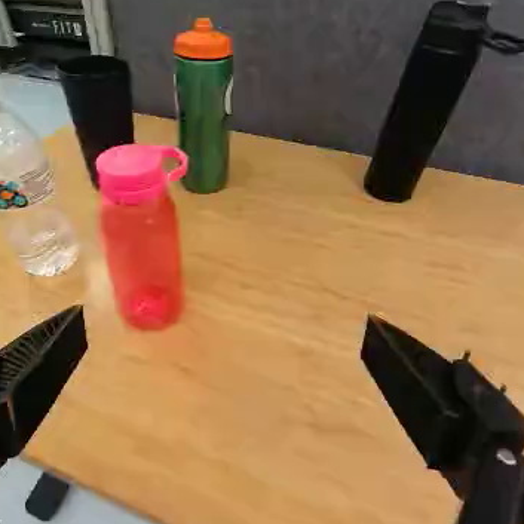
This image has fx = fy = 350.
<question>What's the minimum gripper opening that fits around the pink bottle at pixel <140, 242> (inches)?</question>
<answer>I'd put it at 2.4 in.</answer>
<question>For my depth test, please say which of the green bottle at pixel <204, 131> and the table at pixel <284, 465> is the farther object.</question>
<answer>The green bottle is the more distant one.</answer>
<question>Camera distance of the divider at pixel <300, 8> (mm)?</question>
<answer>Looks like 569 mm.</answer>
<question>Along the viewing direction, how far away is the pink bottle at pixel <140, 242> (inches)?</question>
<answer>Maybe 11.2 in.</answer>
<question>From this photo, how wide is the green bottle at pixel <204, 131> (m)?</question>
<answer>The green bottle at pixel <204, 131>: about 0.072 m.</answer>
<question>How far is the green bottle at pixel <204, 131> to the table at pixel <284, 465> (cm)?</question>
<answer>It's about 38.4 cm.</answer>
